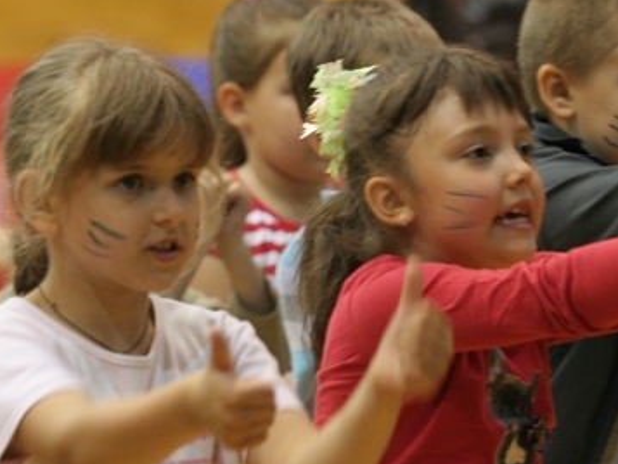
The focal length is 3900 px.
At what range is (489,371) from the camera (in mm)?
4535

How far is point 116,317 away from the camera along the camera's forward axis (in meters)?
4.39

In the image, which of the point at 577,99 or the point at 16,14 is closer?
the point at 577,99

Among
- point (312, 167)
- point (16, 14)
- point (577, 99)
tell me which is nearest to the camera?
point (577, 99)

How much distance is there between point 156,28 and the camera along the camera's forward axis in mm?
13507

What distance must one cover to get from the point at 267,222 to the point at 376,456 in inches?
91.0

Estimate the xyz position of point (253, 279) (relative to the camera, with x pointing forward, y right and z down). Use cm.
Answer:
(577, -8, 7)

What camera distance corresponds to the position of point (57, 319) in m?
4.36

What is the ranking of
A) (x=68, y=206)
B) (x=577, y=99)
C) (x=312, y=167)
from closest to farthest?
(x=68, y=206) < (x=577, y=99) < (x=312, y=167)

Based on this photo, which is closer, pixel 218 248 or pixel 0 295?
pixel 0 295

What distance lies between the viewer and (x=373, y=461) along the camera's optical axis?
3.72 m

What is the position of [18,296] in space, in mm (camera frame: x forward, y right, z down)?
(4583, -342, 76)

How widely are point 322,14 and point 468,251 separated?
1.35 meters

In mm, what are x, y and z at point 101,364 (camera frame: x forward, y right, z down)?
(4275, -228, 145)

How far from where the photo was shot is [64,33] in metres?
13.5

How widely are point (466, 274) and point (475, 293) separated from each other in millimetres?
48

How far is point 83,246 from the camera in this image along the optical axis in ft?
14.1

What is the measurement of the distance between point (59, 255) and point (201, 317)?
222 mm

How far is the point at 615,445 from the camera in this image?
496 centimetres

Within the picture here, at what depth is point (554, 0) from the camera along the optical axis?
205 inches

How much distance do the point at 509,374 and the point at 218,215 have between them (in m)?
0.75

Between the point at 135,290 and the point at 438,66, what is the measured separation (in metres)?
0.48
